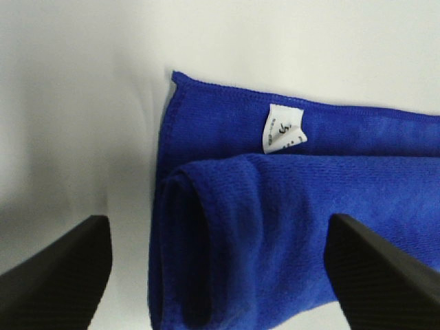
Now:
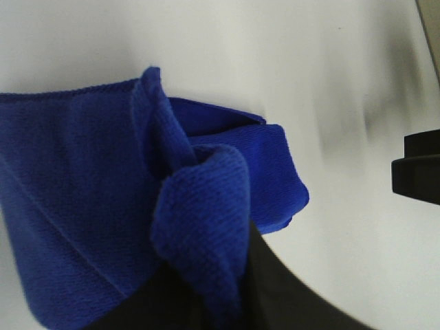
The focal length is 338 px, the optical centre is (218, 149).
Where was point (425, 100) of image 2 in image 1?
out of view
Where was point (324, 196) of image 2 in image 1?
out of view
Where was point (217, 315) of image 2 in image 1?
moved
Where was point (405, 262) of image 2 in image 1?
out of view
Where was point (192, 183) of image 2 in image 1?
moved
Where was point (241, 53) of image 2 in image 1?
out of view
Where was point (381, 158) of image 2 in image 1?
out of view
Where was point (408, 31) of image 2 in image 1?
out of view
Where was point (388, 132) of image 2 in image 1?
out of view
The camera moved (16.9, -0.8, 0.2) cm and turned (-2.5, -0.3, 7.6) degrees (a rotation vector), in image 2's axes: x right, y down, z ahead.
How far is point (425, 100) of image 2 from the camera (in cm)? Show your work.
Same point in image 1: out of view, so can't triangulate
Depth ≈ 37.2 cm
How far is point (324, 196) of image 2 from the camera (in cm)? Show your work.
Same point in image 1: out of view, so can't triangulate
Depth ≈ 30.1 cm
